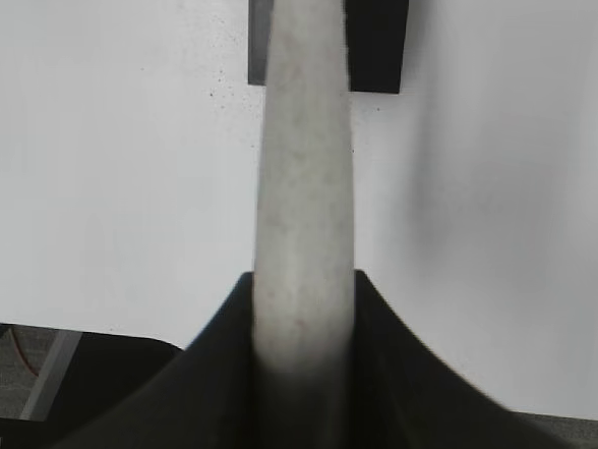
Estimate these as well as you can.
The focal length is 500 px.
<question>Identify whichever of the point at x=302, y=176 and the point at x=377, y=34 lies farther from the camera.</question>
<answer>point at x=377, y=34</answer>
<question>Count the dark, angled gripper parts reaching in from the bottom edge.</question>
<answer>Two</answer>
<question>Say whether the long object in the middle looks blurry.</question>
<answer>Yes, it looks blurry.</answer>
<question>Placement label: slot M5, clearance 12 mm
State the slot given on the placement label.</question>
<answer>Slot M5</answer>
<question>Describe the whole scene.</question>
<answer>A long, blurry grey object runs down the middle of the view, with dark gripper parts on both sides of its lower end. Behind it is a plain white surface with a dark block at the top edge. Darker areas show beyond the surface along the bottom.</answer>
